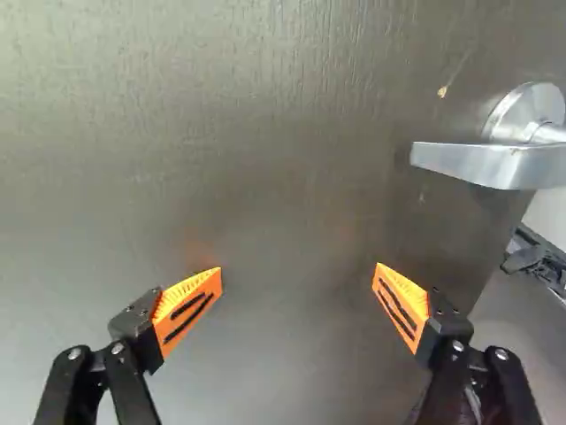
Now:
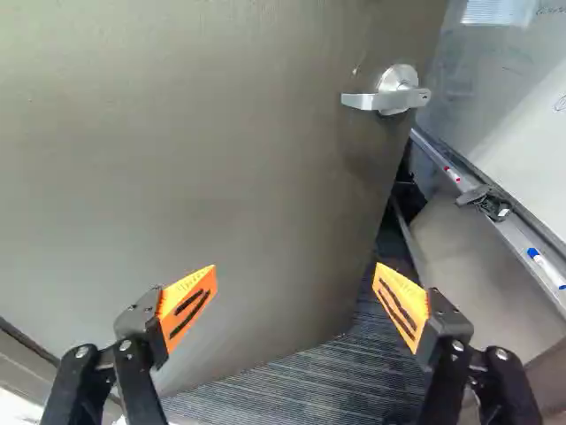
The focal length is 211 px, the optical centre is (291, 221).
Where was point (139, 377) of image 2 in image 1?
on the gripper
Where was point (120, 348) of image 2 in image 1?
on the gripper
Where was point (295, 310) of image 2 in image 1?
out of view
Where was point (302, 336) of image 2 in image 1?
out of view
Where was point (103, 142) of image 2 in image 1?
out of view
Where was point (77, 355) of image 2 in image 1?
on the gripper
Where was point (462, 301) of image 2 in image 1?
hidden
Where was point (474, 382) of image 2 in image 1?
on the gripper
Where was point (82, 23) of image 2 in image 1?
out of view
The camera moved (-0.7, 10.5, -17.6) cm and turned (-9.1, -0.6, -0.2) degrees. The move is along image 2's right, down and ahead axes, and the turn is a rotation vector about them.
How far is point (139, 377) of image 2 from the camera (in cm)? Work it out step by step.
Match in image 1: it moves with the camera, so can't triangulate
Estimated depth ≈ 8.9 cm
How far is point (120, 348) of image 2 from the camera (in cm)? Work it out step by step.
Match in image 1: it moves with the camera, so can't triangulate
Estimated depth ≈ 10.0 cm
